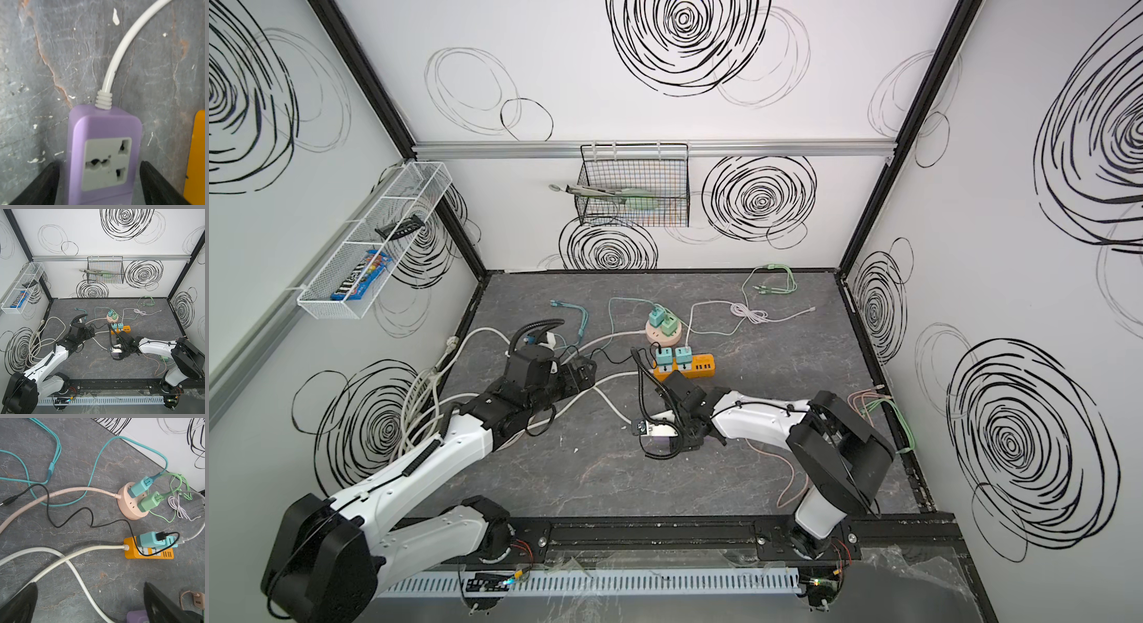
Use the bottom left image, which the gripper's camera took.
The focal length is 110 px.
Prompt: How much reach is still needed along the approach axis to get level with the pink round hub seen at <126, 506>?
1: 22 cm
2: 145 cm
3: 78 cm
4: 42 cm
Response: 1: 22 cm

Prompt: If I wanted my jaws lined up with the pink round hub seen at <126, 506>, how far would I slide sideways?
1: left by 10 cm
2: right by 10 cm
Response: 2: right by 10 cm

